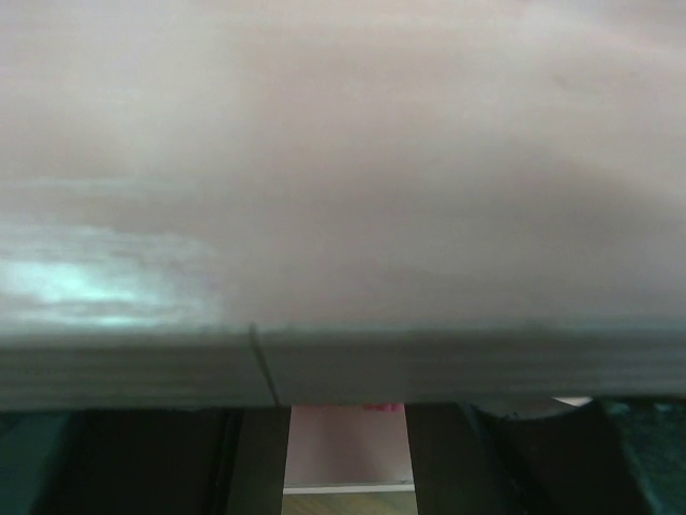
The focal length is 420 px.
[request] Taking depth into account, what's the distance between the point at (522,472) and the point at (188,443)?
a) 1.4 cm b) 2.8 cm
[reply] b)
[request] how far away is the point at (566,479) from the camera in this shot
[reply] 3.0 cm.
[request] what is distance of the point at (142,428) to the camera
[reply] 3.3 cm.
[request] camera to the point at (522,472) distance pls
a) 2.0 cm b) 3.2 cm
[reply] b)
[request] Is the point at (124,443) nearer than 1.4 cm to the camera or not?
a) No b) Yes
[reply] a)
